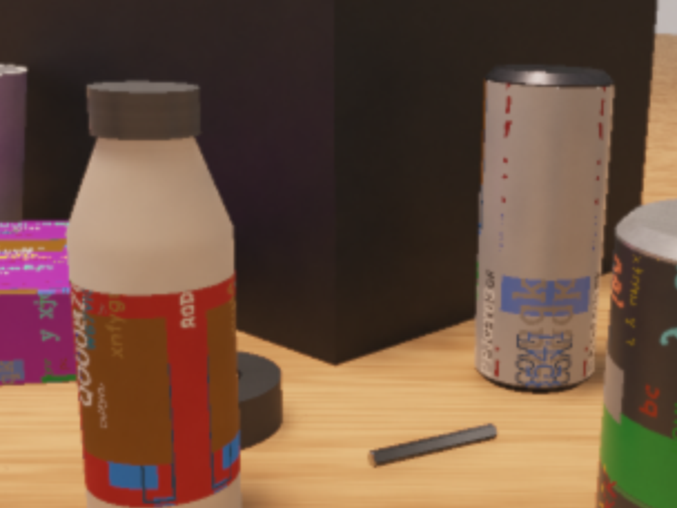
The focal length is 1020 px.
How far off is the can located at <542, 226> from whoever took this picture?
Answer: Its depth is about 40cm.
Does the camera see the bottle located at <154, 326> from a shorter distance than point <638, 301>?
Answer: Nope
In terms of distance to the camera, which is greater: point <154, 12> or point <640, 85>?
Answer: point <640, 85>
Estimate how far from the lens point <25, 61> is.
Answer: That's 61cm.
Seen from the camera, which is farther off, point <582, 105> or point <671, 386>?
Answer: That would be point <582, 105>.
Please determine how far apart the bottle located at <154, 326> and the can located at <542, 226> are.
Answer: Just about 17cm.
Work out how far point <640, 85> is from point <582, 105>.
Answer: 22cm
